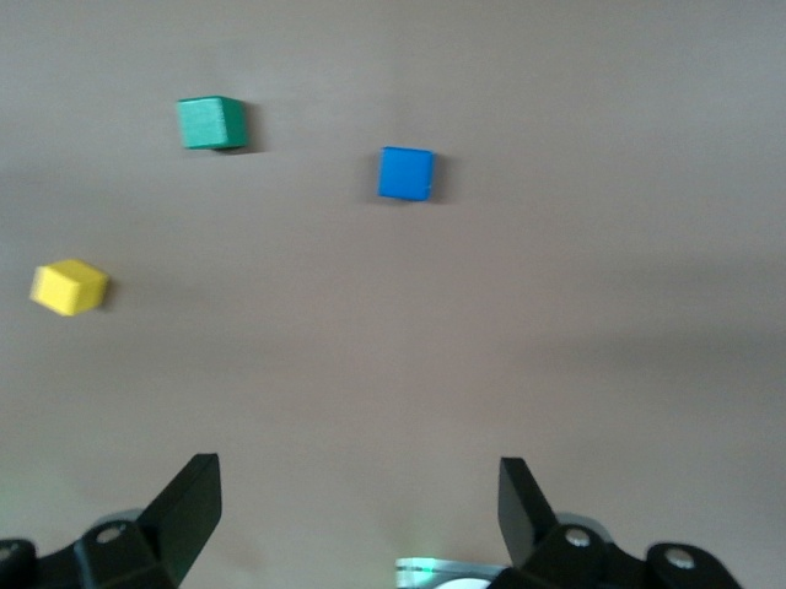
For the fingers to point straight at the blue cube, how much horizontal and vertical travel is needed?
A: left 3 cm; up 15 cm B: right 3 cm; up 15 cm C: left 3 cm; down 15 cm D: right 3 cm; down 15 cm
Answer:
B
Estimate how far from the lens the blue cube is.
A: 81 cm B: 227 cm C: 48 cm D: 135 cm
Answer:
C
